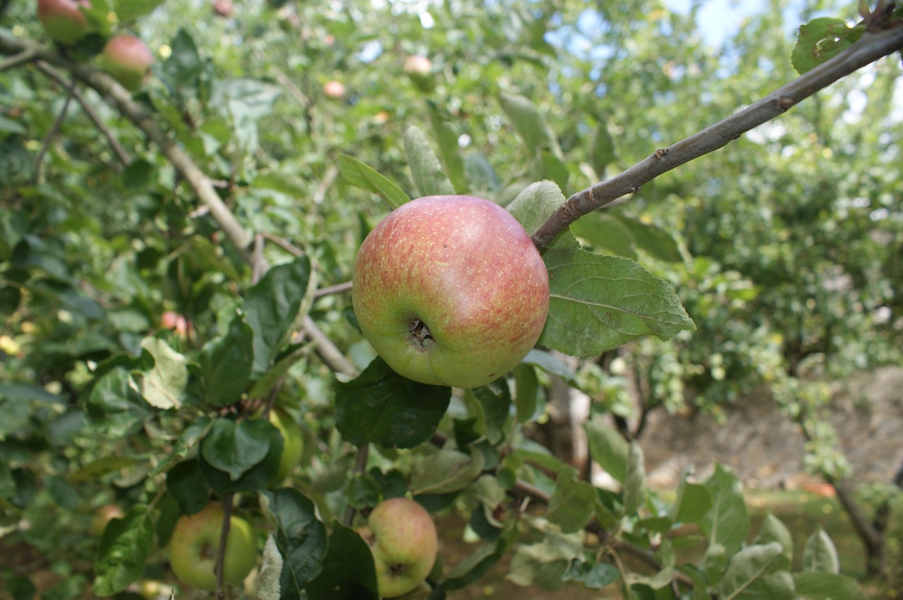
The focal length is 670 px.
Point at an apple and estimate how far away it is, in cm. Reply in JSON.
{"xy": [451, 290], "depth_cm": 22.9}
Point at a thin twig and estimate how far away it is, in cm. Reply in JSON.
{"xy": [89, 112], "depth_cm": 49.8}
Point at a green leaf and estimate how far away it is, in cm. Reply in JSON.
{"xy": [605, 303], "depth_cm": 24.8}
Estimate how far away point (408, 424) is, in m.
0.29
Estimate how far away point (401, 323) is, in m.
0.24
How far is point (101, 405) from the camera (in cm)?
32.9
